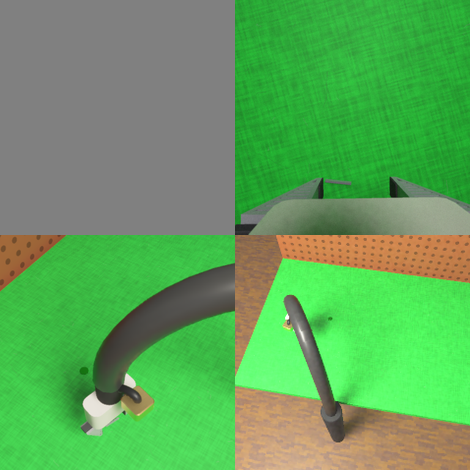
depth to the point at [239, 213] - 205 mm
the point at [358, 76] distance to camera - 212 mm
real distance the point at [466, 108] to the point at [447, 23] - 114 mm
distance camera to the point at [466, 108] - 218 mm
